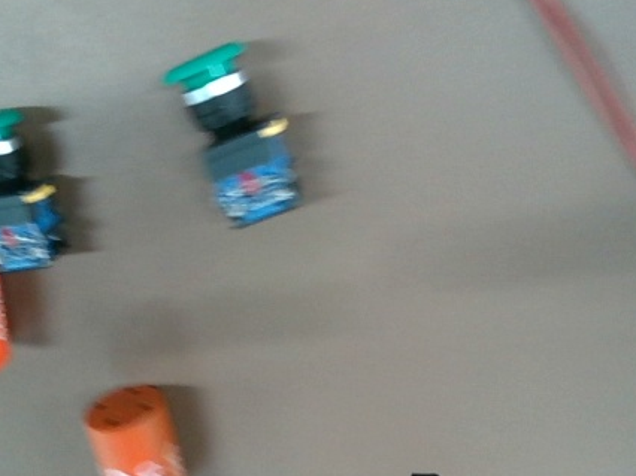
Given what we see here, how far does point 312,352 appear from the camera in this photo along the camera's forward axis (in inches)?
12.77

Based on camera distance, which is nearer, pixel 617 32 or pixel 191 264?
pixel 617 32

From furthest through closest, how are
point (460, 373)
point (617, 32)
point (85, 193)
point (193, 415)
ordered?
point (193, 415)
point (460, 373)
point (85, 193)
point (617, 32)

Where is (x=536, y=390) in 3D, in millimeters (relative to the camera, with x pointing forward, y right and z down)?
(324, 121, 85)

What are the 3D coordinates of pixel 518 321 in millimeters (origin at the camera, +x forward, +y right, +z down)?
(311, 106, 45)

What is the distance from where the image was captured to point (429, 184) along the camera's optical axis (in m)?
0.289

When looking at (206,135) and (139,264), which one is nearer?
(206,135)

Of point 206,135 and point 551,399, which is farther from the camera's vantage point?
point 551,399

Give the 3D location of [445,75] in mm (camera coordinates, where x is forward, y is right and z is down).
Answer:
(272, 58, -74)

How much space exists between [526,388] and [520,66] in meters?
0.171

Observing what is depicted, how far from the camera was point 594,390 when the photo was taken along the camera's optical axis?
0.322 m

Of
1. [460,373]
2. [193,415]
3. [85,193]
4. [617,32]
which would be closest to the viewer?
[617,32]

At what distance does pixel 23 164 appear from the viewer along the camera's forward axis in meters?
0.283

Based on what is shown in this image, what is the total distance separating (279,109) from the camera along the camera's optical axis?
0.282m

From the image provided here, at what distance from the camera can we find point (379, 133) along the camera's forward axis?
0.283 meters

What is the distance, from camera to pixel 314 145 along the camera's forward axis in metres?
0.286

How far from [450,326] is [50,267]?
0.737 feet

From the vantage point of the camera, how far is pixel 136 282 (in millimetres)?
317

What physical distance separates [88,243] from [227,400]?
0.400 ft

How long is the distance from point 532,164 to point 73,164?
0.229 metres

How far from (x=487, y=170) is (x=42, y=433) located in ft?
1.026

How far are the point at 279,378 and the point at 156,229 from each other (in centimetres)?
11.1

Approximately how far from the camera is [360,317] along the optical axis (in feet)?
1.034
